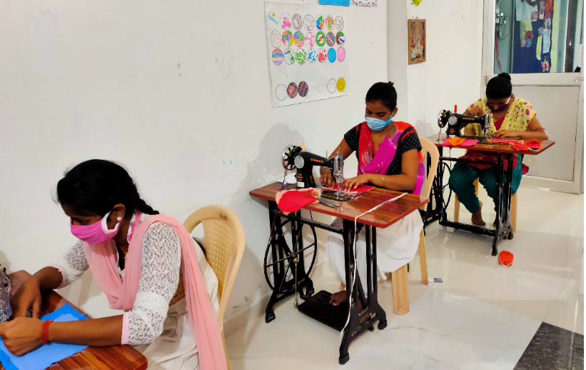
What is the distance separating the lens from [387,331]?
2365 millimetres

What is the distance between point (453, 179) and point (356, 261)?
1.52 meters

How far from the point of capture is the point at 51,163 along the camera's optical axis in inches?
66.9

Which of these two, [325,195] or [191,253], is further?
[325,195]

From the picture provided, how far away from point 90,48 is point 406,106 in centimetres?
234

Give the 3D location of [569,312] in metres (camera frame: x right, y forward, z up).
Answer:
(1.46, 2.40, -0.67)

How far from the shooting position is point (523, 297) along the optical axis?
2566 mm

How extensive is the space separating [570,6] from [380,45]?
2093 mm

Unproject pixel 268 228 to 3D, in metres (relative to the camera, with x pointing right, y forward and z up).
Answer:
(-0.14, 2.62, -0.25)

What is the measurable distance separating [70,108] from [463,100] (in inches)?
143

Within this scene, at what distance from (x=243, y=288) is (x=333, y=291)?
604 mm

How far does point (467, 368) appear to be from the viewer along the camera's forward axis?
2043 millimetres

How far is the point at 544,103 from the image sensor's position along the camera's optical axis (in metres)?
4.22

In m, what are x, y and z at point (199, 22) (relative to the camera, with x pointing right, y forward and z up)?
(-0.43, 2.09, 0.75)

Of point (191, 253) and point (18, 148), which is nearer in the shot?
point (191, 253)

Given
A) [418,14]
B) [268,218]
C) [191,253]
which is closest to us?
[191,253]

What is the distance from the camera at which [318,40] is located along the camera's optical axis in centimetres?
266

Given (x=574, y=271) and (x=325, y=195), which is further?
(x=574, y=271)

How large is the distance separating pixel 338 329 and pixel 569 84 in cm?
321

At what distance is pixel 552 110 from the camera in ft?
13.7

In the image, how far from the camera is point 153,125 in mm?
1986

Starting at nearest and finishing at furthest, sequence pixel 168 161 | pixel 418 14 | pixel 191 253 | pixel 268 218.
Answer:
pixel 191 253 < pixel 168 161 < pixel 268 218 < pixel 418 14

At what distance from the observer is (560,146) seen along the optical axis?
4203 mm
